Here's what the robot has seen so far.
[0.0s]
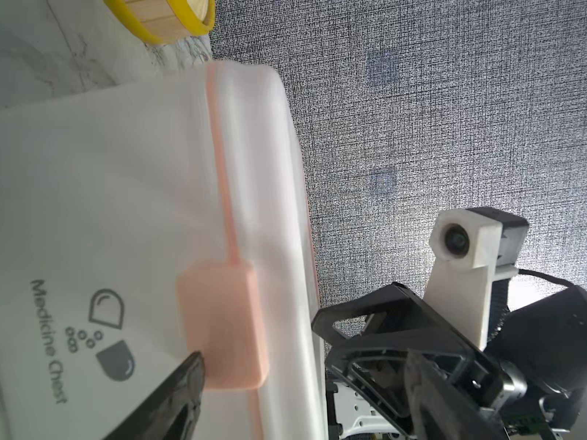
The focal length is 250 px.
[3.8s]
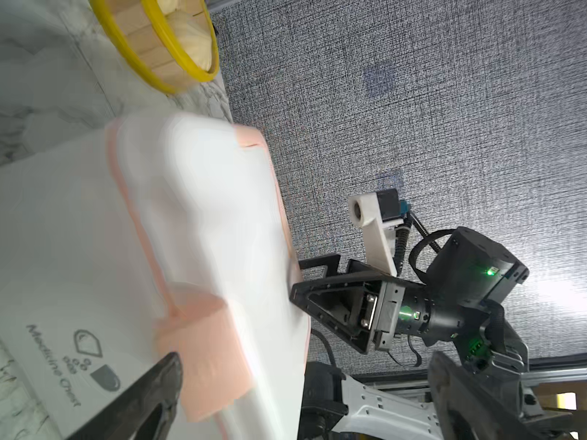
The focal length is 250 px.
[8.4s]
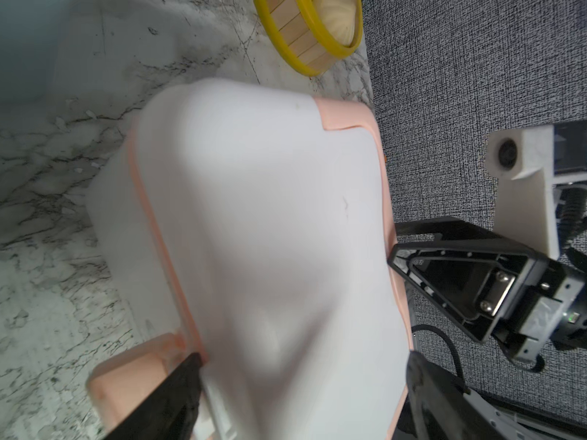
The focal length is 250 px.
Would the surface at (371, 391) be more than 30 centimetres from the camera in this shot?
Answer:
No.
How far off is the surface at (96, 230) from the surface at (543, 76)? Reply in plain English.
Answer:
distance from the surface at (543, 76) to the surface at (96, 230) is roughly 65.9 centimetres
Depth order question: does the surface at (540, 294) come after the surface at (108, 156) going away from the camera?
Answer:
No.
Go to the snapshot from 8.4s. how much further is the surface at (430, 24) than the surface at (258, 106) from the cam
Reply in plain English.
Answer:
Subtracting the depth of the surface at (258, 106) from that of the surface at (430, 24) gives 42.0 centimetres.
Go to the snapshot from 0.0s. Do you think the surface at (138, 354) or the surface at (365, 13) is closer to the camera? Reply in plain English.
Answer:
Measured from the camera, the closer of the surface at (138, 354) and the surface at (365, 13) is the surface at (138, 354).
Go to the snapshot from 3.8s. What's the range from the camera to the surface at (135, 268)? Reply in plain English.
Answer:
The distance between the lens and the surface at (135, 268) is 11.8 centimetres.
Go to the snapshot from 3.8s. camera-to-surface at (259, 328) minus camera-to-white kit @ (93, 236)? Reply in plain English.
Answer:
The camera's distance to the surface at (259, 328) is greater than its distance to the white kit @ (93, 236) by 2.3 centimetres.
